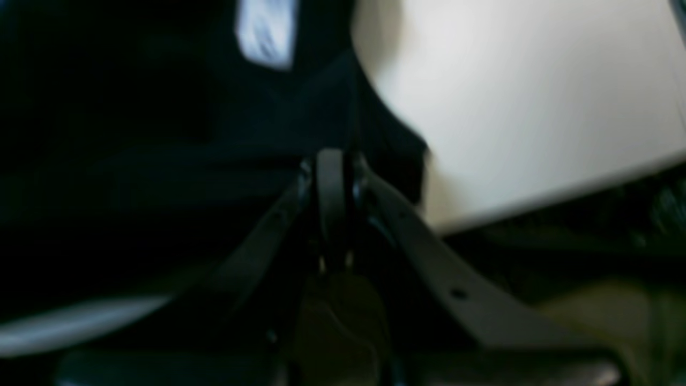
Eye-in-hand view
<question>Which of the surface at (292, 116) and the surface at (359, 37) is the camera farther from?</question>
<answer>The farther one is the surface at (359, 37).</answer>
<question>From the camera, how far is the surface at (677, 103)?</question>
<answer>It's 317 millimeters away.</answer>
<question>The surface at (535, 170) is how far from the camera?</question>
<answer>Close to 257 millimeters.</answer>
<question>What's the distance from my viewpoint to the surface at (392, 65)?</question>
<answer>Looks like 231 millimeters.</answer>
